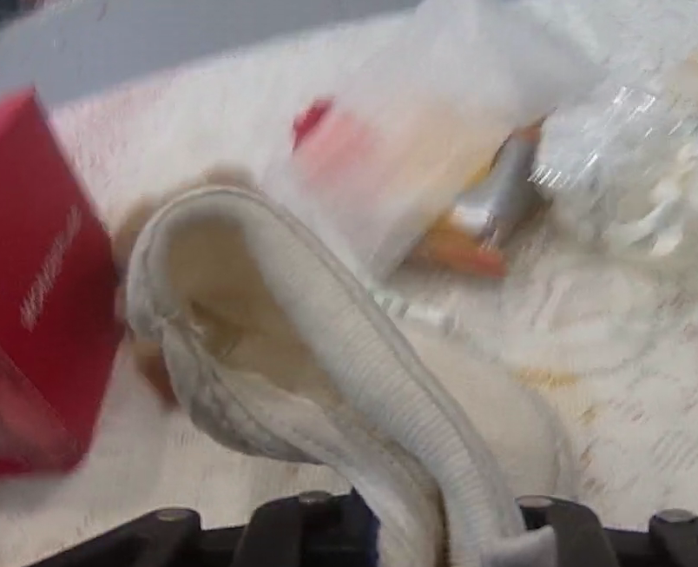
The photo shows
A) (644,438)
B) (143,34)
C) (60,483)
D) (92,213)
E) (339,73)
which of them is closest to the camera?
(644,438)

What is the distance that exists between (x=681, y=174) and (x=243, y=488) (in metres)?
0.197

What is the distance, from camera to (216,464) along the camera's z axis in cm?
22.9

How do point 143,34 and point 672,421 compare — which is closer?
point 672,421

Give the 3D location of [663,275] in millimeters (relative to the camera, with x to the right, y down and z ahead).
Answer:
(121, -4, 230)

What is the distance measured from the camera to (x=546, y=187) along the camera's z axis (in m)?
0.243

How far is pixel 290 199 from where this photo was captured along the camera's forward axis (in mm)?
282

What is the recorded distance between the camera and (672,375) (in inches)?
7.97

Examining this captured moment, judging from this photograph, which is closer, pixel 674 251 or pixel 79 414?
pixel 674 251

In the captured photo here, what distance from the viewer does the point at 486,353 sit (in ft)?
0.750

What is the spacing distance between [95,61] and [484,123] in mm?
1817

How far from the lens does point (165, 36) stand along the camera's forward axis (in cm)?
170.4

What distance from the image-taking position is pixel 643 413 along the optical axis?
0.640 ft

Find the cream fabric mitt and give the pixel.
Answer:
[297,355]

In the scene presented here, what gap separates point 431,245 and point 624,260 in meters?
0.078

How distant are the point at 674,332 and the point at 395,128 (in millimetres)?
145

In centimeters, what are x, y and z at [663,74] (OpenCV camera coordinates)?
(18.6, -13.0, 34.5)

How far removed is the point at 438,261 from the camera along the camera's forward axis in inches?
10.00
